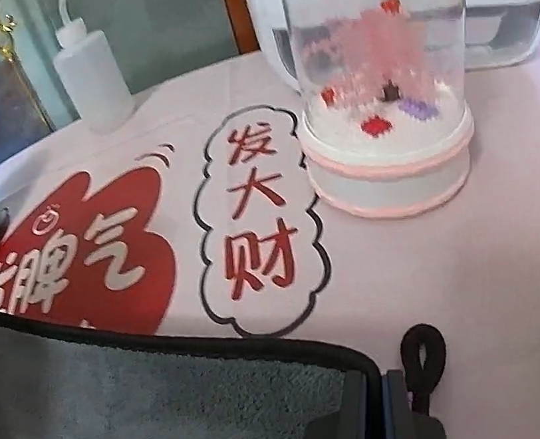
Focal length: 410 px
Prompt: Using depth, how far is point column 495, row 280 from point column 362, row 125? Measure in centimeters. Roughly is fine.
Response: 11 centimeters

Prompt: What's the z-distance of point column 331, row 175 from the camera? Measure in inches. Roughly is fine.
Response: 9 inches

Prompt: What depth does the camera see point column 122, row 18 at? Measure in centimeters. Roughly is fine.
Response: 46 centimeters

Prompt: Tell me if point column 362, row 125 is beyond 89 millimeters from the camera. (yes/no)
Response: yes

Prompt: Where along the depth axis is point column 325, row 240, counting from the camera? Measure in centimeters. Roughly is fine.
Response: 23 centimeters

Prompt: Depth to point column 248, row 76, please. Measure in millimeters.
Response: 411 millimeters

